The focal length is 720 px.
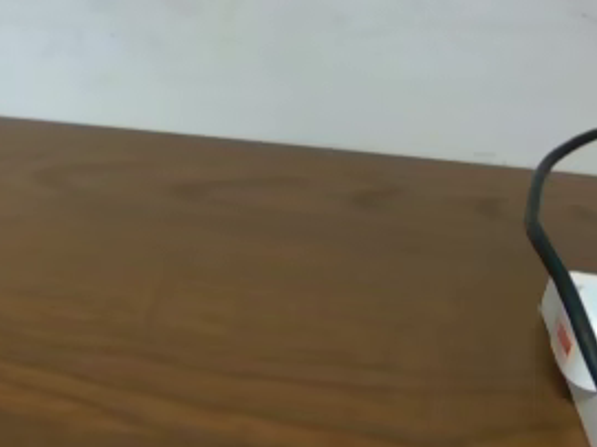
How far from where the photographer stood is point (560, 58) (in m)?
0.580

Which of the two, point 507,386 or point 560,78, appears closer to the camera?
point 507,386

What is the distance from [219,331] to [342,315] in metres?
0.072

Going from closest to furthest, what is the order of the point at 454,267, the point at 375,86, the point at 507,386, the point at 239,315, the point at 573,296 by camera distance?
the point at 573,296
the point at 507,386
the point at 239,315
the point at 454,267
the point at 375,86

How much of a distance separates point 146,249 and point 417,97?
27.1 centimetres

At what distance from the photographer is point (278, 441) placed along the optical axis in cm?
32.4

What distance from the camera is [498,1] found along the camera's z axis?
1.853ft

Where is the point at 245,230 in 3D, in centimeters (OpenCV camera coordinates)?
(-3.7, 0.5, 48.9)

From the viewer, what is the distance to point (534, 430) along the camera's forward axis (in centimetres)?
34.4

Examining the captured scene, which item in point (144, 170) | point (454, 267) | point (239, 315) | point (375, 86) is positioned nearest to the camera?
point (239, 315)

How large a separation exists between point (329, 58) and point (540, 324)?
0.922 feet

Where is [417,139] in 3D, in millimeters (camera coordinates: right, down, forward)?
(100, -70, 616)

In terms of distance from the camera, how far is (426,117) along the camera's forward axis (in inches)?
23.95

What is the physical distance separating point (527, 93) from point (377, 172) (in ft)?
0.450

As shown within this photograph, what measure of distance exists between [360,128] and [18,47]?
0.299 metres

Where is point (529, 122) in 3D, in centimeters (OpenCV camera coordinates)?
(19.0, -8.3, 60.4)

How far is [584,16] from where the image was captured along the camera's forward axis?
566mm

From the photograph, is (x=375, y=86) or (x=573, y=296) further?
(x=375, y=86)

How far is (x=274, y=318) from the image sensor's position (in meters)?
0.405

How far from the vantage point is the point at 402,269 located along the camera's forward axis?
46.1 centimetres

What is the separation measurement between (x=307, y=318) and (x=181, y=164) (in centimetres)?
21.8

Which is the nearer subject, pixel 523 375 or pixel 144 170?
pixel 523 375

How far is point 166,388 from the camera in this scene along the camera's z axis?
0.347 m
